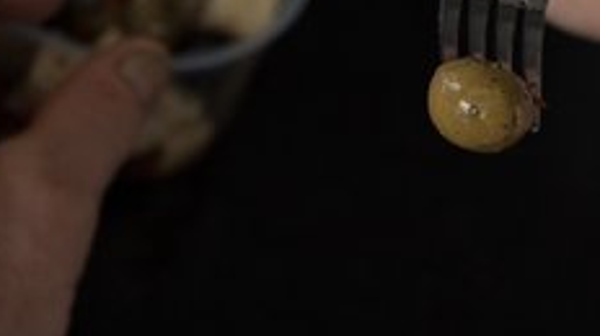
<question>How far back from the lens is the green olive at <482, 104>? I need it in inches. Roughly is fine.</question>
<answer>Approximately 23 in</answer>
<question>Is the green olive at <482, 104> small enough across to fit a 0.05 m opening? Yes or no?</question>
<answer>Yes</answer>
